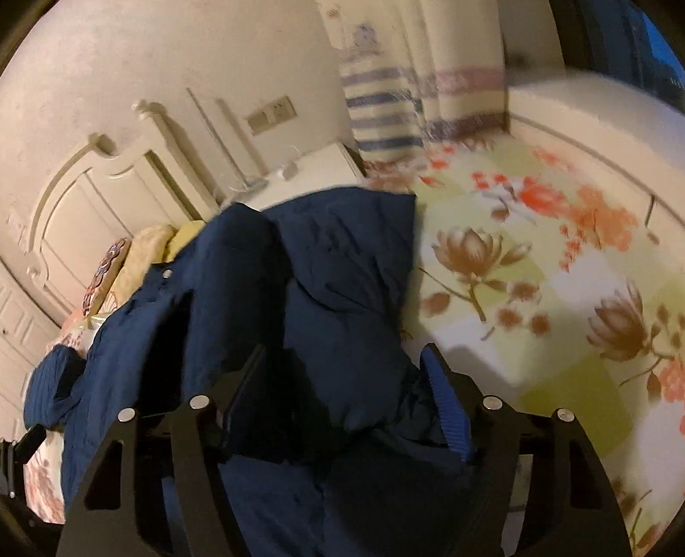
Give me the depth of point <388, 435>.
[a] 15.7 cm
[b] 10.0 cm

[b] 10.0 cm

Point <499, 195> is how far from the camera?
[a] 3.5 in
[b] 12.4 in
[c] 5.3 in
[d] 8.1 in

[d] 8.1 in

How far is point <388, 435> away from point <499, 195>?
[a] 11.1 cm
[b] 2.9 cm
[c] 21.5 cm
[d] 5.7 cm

[c] 21.5 cm

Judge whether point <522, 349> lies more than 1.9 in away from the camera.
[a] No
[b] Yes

[b] Yes

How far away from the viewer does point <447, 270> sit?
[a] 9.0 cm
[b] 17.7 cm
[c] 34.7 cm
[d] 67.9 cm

[b] 17.7 cm

